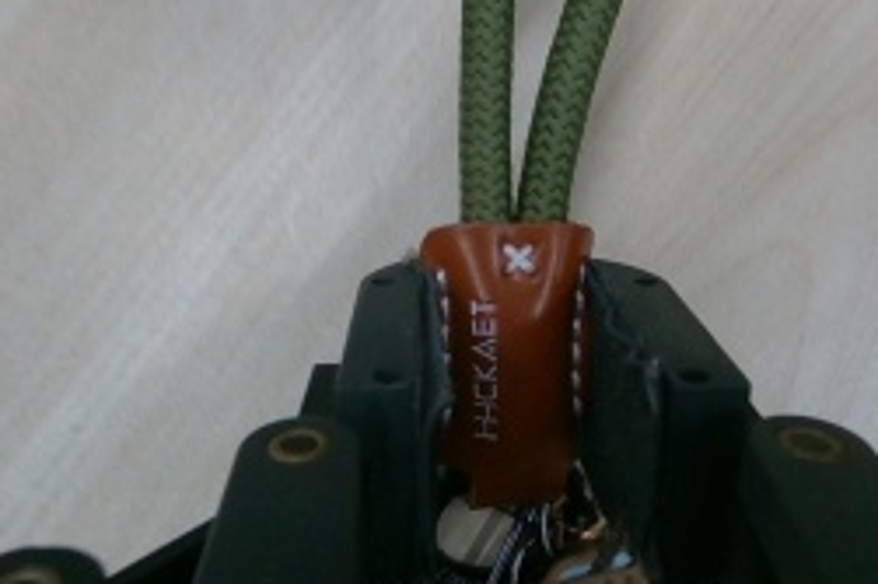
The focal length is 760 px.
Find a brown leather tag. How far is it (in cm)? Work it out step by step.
Location: (505, 264)
Edge pixels: (505, 225), (505, 505)
Span in the image = 505 - 225 = 280 px
Physical span ≈ 3.5 cm
Distance = focal length · physical span / span in the image = 760 · 3.5 / 280 = 9.5 cm
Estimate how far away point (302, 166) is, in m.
0.124
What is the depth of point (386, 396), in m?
0.074
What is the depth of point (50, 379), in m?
0.118
